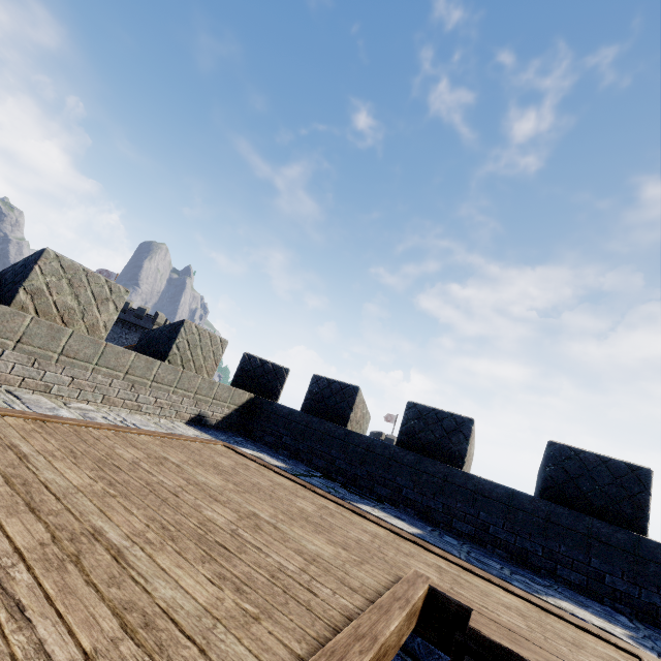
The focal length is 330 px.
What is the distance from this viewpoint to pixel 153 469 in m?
3.42

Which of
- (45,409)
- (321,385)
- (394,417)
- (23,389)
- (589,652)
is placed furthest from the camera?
(394,417)

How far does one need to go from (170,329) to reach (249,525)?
5156 millimetres

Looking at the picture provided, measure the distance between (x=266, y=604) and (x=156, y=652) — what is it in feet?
2.28

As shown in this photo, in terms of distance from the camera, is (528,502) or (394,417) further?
(394,417)

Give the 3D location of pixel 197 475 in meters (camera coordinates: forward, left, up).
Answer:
(3.75, 1.50, -1.64)

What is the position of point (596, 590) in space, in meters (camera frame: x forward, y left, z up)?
(4.64, -3.73, -3.64)

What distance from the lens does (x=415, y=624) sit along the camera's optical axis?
99.8 inches

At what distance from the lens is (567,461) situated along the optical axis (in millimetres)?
5523

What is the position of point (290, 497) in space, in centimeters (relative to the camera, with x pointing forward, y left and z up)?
(423, 51, -214)

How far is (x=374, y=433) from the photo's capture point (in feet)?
157

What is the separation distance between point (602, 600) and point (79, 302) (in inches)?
349

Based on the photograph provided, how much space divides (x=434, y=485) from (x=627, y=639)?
286cm

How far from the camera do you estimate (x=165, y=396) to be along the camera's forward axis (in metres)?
6.50

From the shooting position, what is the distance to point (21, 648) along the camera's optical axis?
114cm

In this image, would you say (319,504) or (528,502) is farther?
(528,502)

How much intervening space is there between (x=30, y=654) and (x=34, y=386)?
4863 millimetres

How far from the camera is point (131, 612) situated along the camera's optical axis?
146cm

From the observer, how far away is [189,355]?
7.12m

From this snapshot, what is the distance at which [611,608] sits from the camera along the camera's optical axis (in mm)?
4430

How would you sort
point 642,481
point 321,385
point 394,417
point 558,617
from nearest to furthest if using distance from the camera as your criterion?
point 558,617
point 642,481
point 321,385
point 394,417

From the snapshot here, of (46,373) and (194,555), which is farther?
(46,373)

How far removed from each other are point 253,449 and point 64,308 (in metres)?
4.11
